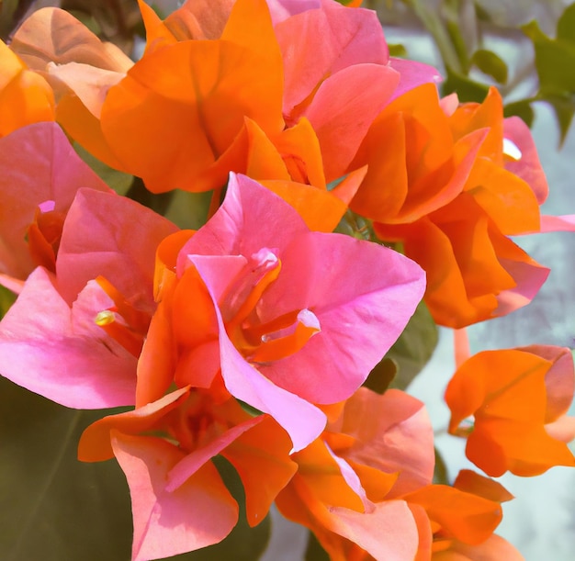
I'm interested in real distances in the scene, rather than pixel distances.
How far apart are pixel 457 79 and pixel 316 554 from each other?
0.25 m

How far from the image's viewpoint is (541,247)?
0.38m

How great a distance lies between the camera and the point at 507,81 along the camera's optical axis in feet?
1.34

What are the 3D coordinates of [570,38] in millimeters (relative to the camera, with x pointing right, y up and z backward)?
(157, 135, -350)

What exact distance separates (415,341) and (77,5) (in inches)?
7.2

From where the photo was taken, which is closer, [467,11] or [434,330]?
[434,330]

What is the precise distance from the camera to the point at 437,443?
292mm

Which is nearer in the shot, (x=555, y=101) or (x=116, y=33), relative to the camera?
(x=116, y=33)

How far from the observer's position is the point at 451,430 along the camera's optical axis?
0.21 meters

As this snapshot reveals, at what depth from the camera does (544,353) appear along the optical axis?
0.66 feet

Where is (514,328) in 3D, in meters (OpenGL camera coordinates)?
(0.12, -0.03, -0.34)

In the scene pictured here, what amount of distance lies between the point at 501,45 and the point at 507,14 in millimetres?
22

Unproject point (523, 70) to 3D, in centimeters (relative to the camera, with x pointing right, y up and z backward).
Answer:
(16, 15, -44)

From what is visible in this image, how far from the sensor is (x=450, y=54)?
38 centimetres

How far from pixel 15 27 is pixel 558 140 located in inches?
13.2

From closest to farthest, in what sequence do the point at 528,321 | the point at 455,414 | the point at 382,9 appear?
the point at 455,414
the point at 528,321
the point at 382,9

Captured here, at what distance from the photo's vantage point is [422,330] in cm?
24

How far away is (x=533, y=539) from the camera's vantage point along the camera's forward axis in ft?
0.90

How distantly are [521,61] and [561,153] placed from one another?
0.26ft

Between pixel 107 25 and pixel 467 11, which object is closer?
pixel 107 25

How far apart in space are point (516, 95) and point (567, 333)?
0.62 ft

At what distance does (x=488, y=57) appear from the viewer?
379 mm

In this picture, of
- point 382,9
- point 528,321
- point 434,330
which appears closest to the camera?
point 434,330
